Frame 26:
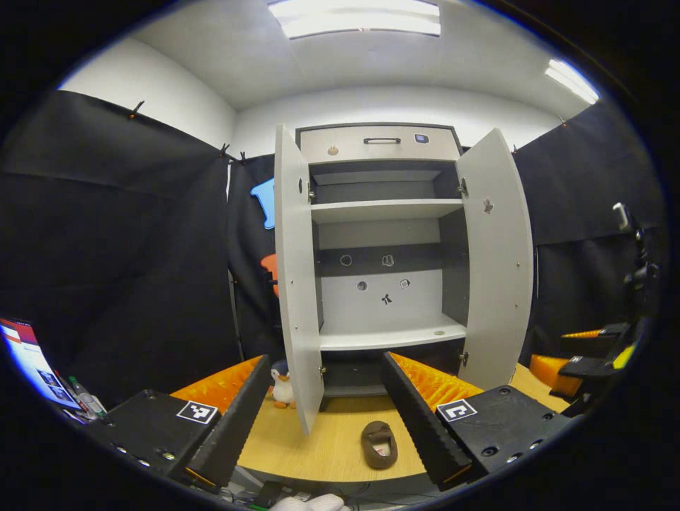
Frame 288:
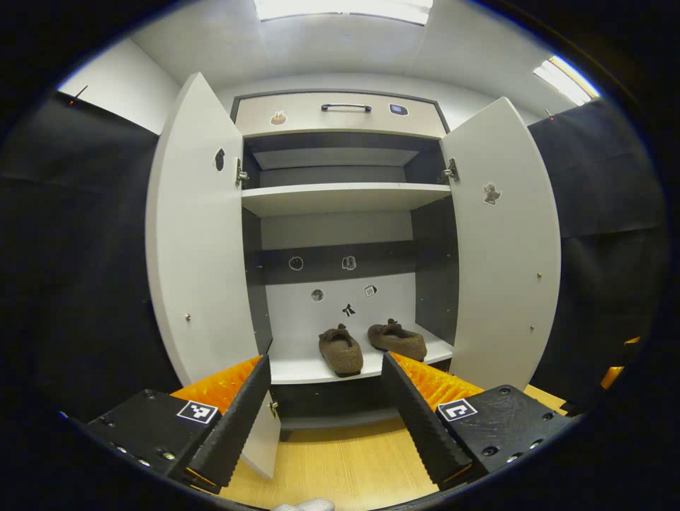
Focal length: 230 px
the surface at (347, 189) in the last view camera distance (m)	0.44
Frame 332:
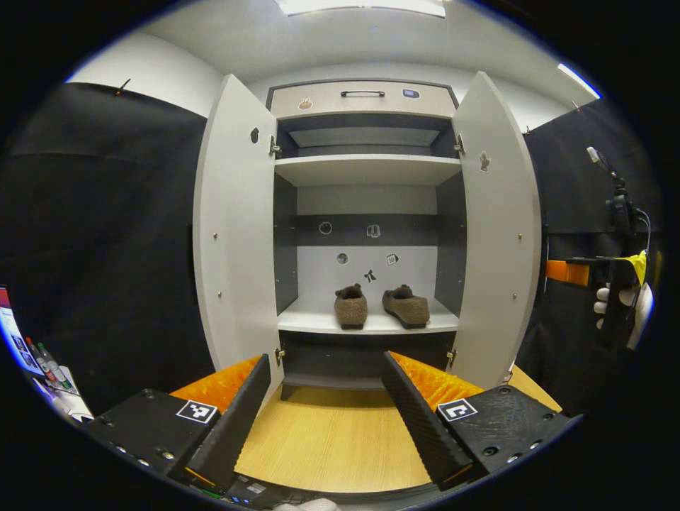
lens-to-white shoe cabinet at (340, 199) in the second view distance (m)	0.52
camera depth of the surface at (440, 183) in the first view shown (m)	0.81
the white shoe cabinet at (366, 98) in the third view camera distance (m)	0.47
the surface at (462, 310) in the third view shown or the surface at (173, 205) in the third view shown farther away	surface at (173, 205) in the third view shown
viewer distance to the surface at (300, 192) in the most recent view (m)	0.77
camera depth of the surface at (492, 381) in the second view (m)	0.33
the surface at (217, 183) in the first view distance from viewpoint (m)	1.22
